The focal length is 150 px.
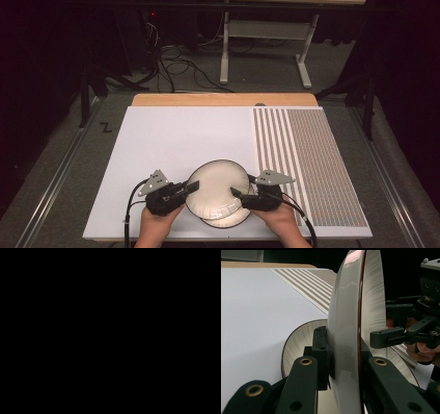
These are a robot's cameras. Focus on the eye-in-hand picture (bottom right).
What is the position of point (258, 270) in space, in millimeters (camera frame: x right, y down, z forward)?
(-200, -172, 398)

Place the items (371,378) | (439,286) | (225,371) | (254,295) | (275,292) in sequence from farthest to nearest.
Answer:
(275,292) → (254,295) → (439,286) → (225,371) → (371,378)

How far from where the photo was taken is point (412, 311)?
0.220 m

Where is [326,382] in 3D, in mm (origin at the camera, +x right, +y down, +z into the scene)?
(-3, 28, 82)

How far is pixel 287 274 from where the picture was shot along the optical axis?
1.458 ft

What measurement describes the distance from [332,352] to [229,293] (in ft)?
0.943

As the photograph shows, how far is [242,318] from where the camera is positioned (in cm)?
23.6

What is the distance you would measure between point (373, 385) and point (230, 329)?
0.224 m

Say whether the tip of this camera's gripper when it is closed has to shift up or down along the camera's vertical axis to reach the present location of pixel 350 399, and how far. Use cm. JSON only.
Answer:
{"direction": "down", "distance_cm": 2.7}

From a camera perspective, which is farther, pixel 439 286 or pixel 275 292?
pixel 275 292

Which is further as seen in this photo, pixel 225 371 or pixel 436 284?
pixel 436 284

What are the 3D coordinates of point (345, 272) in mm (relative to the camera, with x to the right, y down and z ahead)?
(8, -32, 80)

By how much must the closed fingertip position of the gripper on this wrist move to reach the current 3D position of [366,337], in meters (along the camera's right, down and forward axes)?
(0.044, 0.000, 0.083)

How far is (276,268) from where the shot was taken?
1.481 feet

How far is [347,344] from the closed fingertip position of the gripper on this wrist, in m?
0.040

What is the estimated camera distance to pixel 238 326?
0.220 metres

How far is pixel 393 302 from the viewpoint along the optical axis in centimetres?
23.7

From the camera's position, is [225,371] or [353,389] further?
[225,371]

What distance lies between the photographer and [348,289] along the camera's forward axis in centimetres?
7.7

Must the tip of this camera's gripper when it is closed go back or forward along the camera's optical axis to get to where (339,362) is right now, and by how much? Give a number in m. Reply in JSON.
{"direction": "back", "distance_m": 0.036}

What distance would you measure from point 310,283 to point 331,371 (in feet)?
1.335

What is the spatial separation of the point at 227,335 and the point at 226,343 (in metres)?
0.017

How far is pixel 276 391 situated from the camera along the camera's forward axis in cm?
6.3

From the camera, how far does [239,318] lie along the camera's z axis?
9.21 inches

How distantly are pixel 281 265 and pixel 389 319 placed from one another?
467 millimetres

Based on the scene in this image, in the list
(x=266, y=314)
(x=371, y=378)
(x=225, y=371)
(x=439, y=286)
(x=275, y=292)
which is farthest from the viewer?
(x=275, y=292)
